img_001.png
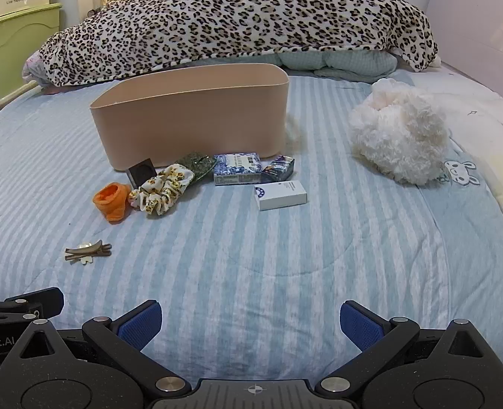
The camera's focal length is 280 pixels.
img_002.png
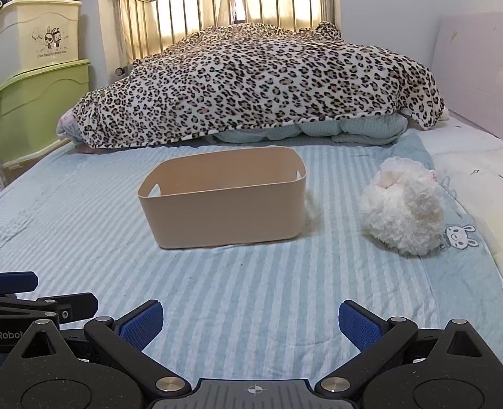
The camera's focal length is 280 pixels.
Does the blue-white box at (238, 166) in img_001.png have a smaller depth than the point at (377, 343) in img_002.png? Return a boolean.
False

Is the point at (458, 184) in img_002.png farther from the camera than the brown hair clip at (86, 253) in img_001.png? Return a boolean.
True

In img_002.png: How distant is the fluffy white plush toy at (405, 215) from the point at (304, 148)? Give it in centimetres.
50.1

